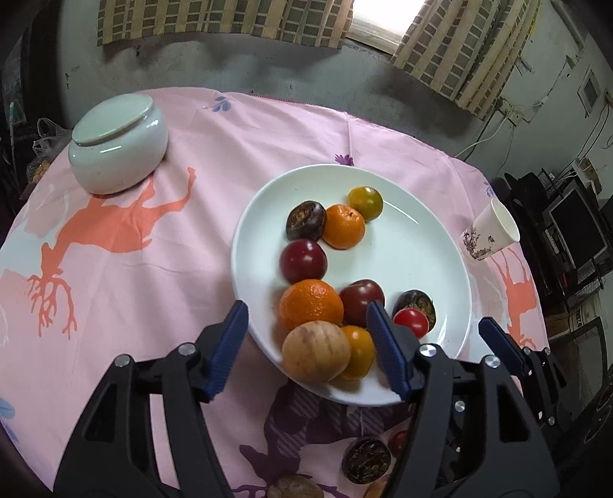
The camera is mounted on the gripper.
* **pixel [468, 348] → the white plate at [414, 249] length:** 144 millimeters
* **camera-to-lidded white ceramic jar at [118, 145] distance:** 167 millimeters
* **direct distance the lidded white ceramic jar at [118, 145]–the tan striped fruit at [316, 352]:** 257 millimeters
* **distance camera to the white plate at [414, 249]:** 267 millimeters
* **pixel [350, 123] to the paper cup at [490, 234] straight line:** 297 millimeters
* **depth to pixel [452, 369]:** 60 millimeters
